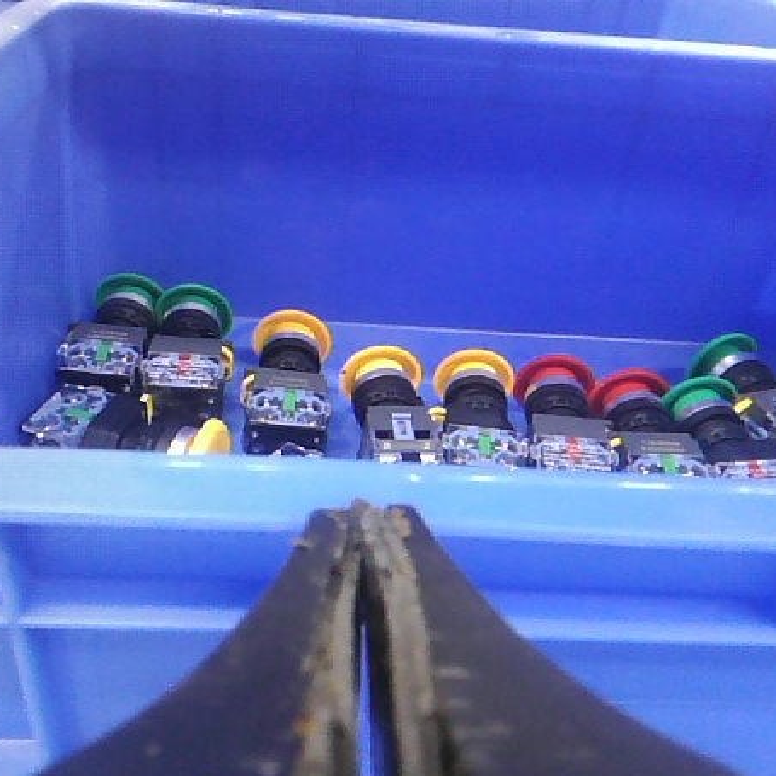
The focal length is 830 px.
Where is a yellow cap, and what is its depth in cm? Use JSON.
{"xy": [468, 359], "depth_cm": 39.9}
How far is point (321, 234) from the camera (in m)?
0.444
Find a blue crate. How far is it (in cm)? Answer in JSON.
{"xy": [613, 200], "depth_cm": 43.8}
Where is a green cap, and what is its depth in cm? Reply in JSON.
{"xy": [737, 341], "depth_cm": 42.2}
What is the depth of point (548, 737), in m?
0.062
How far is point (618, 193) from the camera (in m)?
0.436
